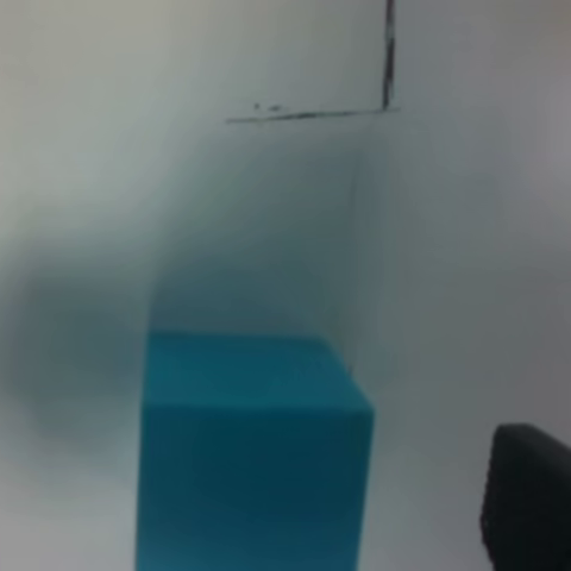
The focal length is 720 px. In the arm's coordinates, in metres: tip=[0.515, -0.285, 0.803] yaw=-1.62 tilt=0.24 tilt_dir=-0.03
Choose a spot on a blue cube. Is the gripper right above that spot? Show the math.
Blue cube: at (258, 422)
Going straight down, the gripper lands at: (207, 456)
Error right in the picture ≈ 0.009 m
Error up in the picture ≈ 0.005 m
Picture right, in the arm's axes = (cos(yaw), sin(yaw)) = (cos(-1.62), sin(-1.62)) = (-0.049, -0.999)
Picture up, in the arm's axes = (-sin(yaw), cos(yaw)) = (0.999, -0.049)
Move = error right × picture right + error up × picture up = 0.009 × (-0.049, -0.999) + 0.005 × (0.999, -0.049) = (0.005, -0.009) m
Target = tip + move = (0.515, -0.285) + (0.005, -0.009) = (0.520, -0.294) m
Length of the move = √(0.005² + (-0.009)²) = 0.010 m
Lined up (within 0.02 m)? 0.010 < 0.02, so yes
